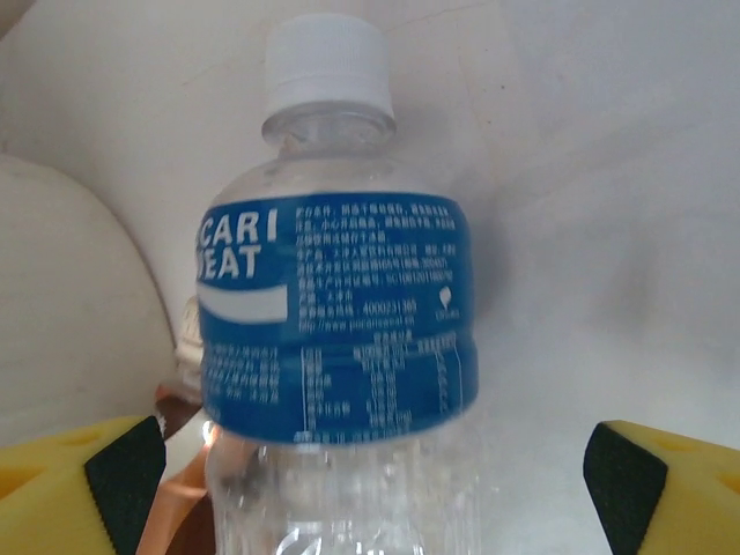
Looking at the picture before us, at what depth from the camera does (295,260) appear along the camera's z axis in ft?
0.266

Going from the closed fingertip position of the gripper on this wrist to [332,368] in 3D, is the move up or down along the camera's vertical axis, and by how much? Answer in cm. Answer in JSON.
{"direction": "up", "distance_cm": 1.8}

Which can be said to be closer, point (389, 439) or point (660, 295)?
point (389, 439)

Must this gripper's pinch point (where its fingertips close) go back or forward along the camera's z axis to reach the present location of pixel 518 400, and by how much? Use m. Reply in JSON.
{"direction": "forward", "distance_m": 0.031}

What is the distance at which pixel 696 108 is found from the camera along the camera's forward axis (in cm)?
10.6

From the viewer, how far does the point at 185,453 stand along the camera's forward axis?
0.418ft

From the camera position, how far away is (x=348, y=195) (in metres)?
0.083

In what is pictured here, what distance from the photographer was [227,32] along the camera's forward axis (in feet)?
0.530

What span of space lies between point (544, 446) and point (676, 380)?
3.7 centimetres

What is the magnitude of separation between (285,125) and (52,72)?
17.2 centimetres

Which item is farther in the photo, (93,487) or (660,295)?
(660,295)

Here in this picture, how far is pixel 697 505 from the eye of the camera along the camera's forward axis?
0.207 ft

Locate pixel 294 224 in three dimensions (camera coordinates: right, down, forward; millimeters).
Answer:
(-13, -9, 82)

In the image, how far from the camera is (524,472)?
0.125 m

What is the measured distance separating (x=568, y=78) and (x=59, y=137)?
0.210 m

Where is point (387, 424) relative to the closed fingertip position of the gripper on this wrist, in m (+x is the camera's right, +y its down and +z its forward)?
(0.002, -0.007, -0.012)

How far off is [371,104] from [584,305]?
0.242 ft

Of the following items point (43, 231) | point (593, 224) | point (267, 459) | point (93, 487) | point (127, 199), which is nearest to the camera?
point (93, 487)

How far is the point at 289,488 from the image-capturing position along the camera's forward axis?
99 mm

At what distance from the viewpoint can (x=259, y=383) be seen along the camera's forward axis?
0.083m

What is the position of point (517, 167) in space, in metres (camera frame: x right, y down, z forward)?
(0.041, -0.030, 0.123)

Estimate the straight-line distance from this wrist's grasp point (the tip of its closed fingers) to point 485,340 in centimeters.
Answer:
4.9

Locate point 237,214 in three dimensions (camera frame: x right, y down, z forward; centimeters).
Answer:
(-2.5, -1.2, 8.6)

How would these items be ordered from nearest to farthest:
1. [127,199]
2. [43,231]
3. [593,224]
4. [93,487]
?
[93,487] → [593,224] → [43,231] → [127,199]

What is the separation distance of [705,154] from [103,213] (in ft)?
0.664

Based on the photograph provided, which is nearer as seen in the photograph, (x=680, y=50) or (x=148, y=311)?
(x=680, y=50)

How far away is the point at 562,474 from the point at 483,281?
5.6 cm
